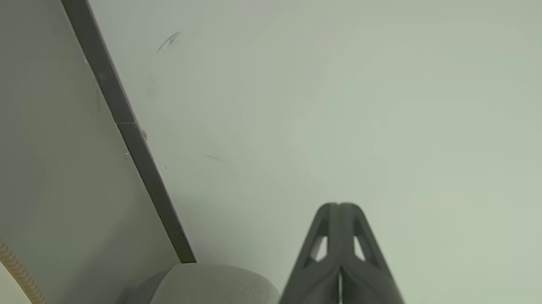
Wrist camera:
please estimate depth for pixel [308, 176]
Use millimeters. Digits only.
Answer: 831
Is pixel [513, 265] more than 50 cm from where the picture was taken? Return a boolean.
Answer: true
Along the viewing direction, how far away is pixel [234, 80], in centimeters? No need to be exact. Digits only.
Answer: 78
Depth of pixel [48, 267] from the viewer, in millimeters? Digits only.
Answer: 699
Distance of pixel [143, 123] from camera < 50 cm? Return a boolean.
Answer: false
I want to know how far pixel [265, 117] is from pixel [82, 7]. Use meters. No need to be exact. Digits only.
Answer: 0.39
